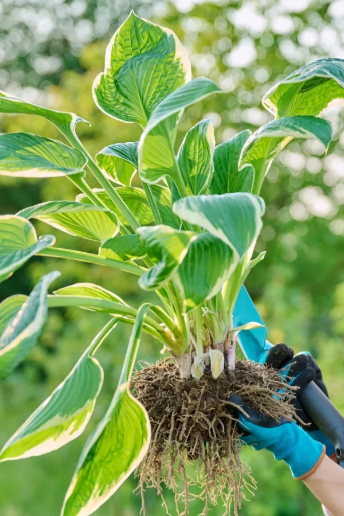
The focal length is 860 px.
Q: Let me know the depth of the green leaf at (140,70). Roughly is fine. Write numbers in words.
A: one hundred twenty-one centimetres
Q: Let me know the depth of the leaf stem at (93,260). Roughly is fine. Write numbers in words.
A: one hundred twenty centimetres
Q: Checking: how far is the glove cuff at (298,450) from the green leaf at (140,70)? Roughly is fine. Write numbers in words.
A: sixty-four centimetres
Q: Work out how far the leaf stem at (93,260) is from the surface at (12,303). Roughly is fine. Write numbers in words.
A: thirteen centimetres
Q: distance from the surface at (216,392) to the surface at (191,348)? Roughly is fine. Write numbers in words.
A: seven centimetres
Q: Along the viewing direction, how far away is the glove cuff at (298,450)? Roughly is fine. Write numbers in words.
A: one hundred thirty-five centimetres
